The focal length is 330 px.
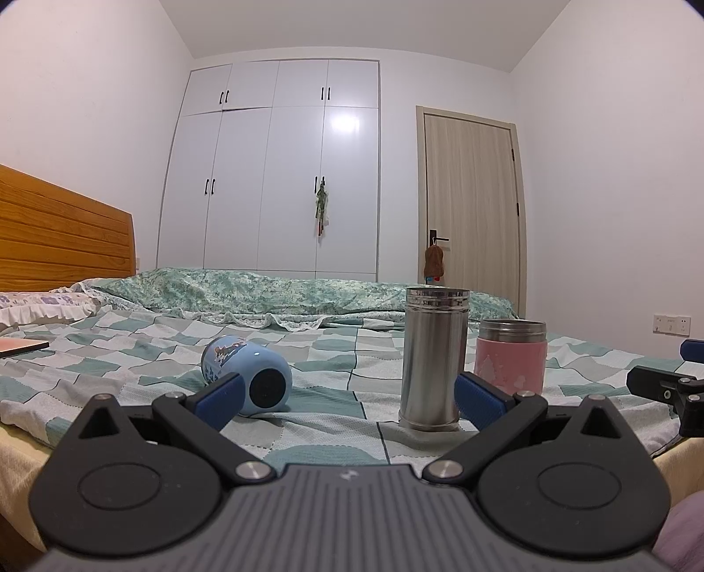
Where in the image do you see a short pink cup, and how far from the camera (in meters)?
(510,356), 0.303 meters

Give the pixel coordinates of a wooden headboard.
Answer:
[61, 238]

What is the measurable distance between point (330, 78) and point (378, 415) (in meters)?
2.79

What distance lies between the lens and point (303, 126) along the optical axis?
92.22 inches

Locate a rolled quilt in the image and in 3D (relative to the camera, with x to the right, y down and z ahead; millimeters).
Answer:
(281, 297), at (-259, 20, 1220)

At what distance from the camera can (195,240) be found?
231.9cm

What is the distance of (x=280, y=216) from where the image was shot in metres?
2.34

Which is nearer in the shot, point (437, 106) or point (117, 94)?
point (117, 94)

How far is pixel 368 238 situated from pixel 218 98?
1798 mm

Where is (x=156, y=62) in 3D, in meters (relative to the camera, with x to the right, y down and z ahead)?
(-1.493, -1.767, 1.725)

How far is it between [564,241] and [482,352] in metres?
2.17

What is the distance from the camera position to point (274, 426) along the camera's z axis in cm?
31.2

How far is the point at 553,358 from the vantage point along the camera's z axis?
1.865 ft

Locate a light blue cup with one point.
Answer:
[246,372]

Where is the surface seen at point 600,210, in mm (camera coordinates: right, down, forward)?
(1532, -501, 1541)

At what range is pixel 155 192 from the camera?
219.4 centimetres

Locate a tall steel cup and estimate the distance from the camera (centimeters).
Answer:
[433,359], 29.9 centimeters

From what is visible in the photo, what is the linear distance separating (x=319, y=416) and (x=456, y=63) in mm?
3232

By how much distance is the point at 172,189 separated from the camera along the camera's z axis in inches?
90.92

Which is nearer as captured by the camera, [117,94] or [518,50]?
[117,94]

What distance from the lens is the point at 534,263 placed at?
233.8cm
